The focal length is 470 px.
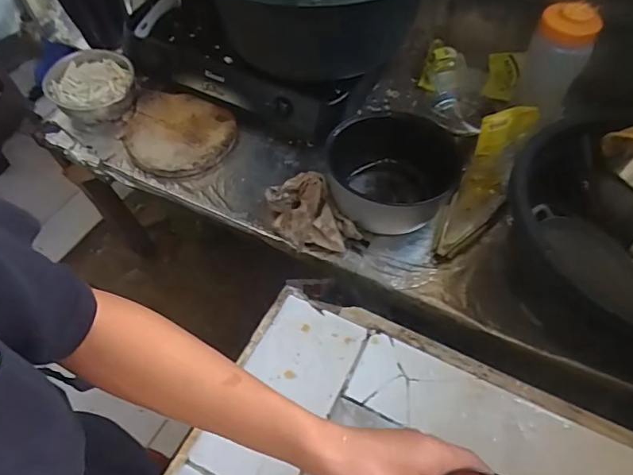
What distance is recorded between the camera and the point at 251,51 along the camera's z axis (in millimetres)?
1005

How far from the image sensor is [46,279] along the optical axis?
315 mm

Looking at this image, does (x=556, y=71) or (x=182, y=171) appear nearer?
(x=556, y=71)

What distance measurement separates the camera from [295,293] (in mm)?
641

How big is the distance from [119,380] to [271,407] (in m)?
0.12

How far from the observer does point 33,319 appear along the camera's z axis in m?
0.31

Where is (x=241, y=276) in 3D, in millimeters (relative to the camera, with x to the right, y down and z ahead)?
(-244, 128, 1529)

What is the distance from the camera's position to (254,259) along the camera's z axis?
4.922 ft

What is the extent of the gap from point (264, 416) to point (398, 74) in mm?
970

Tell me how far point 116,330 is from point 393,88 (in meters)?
0.95

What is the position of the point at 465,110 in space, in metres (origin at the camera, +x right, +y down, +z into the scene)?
(0.304, -0.260, 0.968)

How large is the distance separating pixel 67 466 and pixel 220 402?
0.11 m

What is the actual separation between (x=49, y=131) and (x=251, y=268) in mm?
695

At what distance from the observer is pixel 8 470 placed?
0.898ft

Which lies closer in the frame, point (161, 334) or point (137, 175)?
point (161, 334)

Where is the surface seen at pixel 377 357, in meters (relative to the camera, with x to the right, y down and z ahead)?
(0.075, 0.147, 0.584)

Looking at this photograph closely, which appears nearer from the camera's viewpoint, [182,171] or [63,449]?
[63,449]

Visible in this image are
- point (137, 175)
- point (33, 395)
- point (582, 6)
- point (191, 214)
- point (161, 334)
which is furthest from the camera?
point (191, 214)

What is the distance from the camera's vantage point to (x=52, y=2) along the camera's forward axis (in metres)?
2.20

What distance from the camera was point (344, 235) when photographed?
2.868 ft

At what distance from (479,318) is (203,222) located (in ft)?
3.33

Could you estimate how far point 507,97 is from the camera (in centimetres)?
103.5

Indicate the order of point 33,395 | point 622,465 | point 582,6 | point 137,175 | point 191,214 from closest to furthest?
point 33,395 → point 622,465 → point 582,6 → point 137,175 → point 191,214
